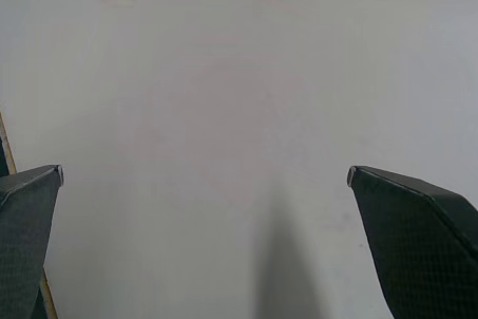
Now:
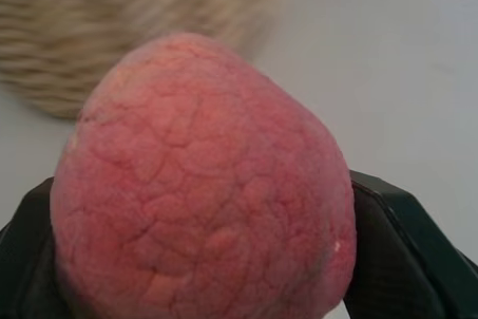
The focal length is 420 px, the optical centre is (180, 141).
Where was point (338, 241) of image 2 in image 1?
out of view
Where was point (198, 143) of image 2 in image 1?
out of view
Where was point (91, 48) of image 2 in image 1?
out of view
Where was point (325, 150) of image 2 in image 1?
moved
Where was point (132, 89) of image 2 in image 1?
moved
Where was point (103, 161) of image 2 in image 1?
out of view
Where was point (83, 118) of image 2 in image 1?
moved
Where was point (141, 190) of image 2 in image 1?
out of view
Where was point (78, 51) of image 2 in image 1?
out of view
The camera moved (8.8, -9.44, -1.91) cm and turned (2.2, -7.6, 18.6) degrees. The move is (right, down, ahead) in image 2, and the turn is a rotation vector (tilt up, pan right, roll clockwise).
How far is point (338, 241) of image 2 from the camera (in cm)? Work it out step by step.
Same point in image 1: out of view, so can't triangulate
Depth ≈ 6.9 cm
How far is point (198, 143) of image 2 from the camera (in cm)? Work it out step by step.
Same point in image 1: out of view, so can't triangulate
Depth ≈ 6.2 cm
